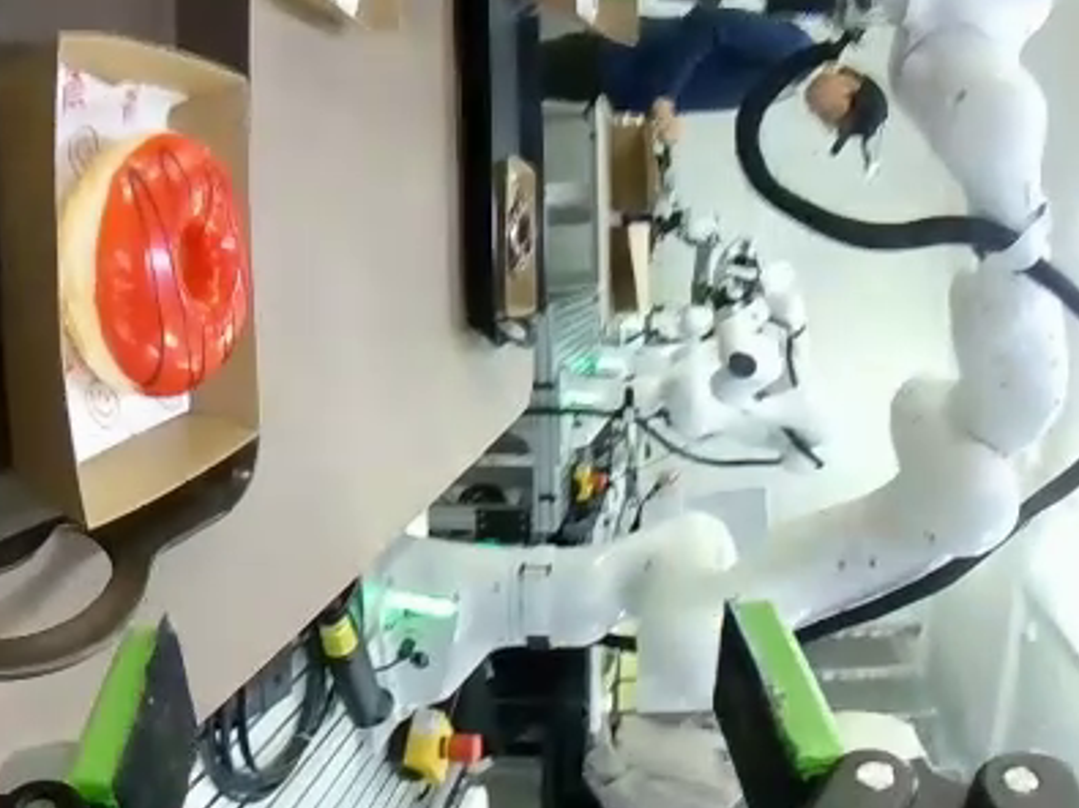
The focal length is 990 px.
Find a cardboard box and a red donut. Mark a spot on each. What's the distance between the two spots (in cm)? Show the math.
Cardboard box: pixel (107, 484), depth ≈ 29.6 cm
Red donut: pixel (151, 236), depth ≈ 30.7 cm
Difference in the image plane ≈ 8.0 cm
Depth difference = 30.7 − 29.6 = 1.1 cm
Total distance = √(difference in the image plane² + depth difference²) = √(8.0² + 1.1²) = 8.1 cm
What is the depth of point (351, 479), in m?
0.595
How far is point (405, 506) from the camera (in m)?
0.699
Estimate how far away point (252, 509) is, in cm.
46.0
